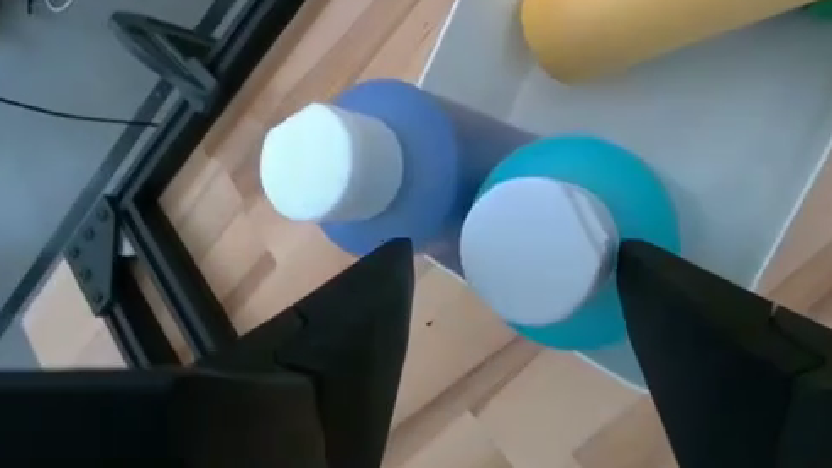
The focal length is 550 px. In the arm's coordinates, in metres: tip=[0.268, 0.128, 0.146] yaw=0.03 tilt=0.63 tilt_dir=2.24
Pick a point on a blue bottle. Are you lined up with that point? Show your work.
Blue bottle: pixel (415, 168)
Going straight down, the gripper lands at: (520, 267)
Gap right in the picture ≈ -0.031 m
Gap up in the picture ≈ 0.024 m
Picture right, in the arm's axes = (cos(yaw), sin(yaw)) = (cos(0.03), sin(0.03)) = (1.000, 0.030)
Picture up, in the arm's axes = (-sin(yaw), cos(yaw)) = (-0.030, 1.000)
Move = gap right × picture right + gap up × picture up = -0.031 × (1.000, 0.030) + 0.024 × (-0.030, 1.000) = (-0.032, 0.023) m
Target = tip + move = (0.268, 0.128) + (-0.032, 0.023) = (0.236, 0.151) m
Distance to move = √((-0.032)² + 0.023²) = 0.039 m
Lined up (within 0.02 m)? 0.039 ≥ 0.02, so no
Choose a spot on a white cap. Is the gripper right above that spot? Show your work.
White cap: pixel (536, 250)
Going straight down, the gripper lands at: (520, 267)
Gap right in the picture ≈ 0.007 m
Gap up in the picture ≈ 0.003 m
Picture right, in the arm's axes = (cos(yaw), sin(yaw)) = (cos(0.03), sin(0.03)) = (1.000, 0.030)
Picture up, in the arm's axes = (-sin(yaw), cos(yaw)) = (-0.030, 1.000)
Move = gap right × picture right + gap up × picture up = 0.007 × (1.000, 0.030) + 0.003 × (-0.030, 1.000) = (0.007, 0.003) m
Target = tip + move = (0.268, 0.128) + (0.007, 0.003) = (0.275, 0.131) m
Distance to move = √(0.007² + 0.003²) = 0.008 m
Lined up (within 0.02 m)? 0.008 < 0.02, so yes
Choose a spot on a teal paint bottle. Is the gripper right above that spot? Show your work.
Teal paint bottle: pixel (643, 208)
Going straight down, the gripper lands at: (520, 267)
Gap right in the picture ≈ 0.023 m
Gap up in the picture ≈ 0.012 m
Picture right, in the arm's axes = (cos(yaw), sin(yaw)) = (cos(0.03), sin(0.03)) = (1.000, 0.030)
Picture up, in the arm's axes = (-sin(yaw), cos(yaw)) = (-0.030, 1.000)
Move = gap right × picture right + gap up × picture up = 0.023 × (1.000, 0.030) + 0.012 × (-0.030, 1.000) = (0.023, 0.013) m
Target = tip + move = (0.268, 0.128) + (0.023, 0.013) = (0.291, 0.141) m
Distance to move = √(0.023² + 0.013²) = 0.026 m
Lined up (within 0.02 m)? 0.026 ≥ 0.02, so no
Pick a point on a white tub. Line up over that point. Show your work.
White tub: pixel (771, 152)
Going straight down, the gripper lands at: (520, 267)
Gap right in the picture ≈ 0.061 m
Gap up in the picture ≈ 0.044 m
Picture right, in the arm's axes = (cos(yaw), sin(yaw)) = (cos(0.03), sin(0.03)) = (1.000, 0.030)
Picture up, in the arm's axes = (-sin(yaw), cos(yaw)) = (-0.030, 1.000)
Move = gap right × picture right + gap up × picture up = 0.061 × (1.000, 0.030) + 0.044 × (-0.030, 1.000) = (0.060, 0.046) m
Target = tip + move = (0.268, 0.128) + (0.060, 0.046) = (0.328, 0.174) m
Distance to move = √(0.060² + 0.046²) = 0.076 m
Already lined up (within 0.02 m)? 0.076 ≥ 0.02, so no
